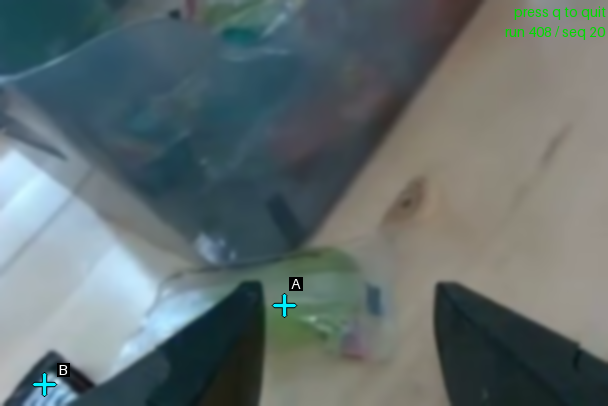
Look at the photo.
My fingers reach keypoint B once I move 3 inches left, 2 inches down and 1 inch forward.
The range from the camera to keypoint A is 5 inches.
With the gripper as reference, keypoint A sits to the left.
